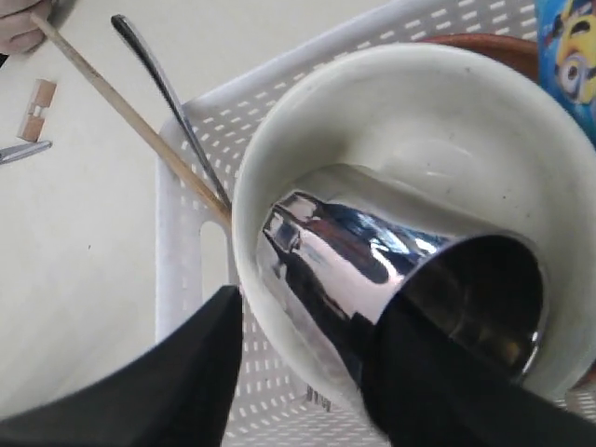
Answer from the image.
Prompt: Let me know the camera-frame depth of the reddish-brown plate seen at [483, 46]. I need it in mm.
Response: 167 mm, roughly.

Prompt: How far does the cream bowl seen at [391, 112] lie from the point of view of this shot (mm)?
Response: Its depth is about 178 mm.

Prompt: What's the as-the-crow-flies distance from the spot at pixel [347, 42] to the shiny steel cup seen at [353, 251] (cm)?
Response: The distance is about 9.6 cm.

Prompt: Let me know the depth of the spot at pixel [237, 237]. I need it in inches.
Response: The depth is 7.1 in.

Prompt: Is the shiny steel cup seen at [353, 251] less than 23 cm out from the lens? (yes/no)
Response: yes

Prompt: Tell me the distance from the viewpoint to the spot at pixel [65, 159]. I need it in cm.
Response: Its depth is about 40.3 cm.

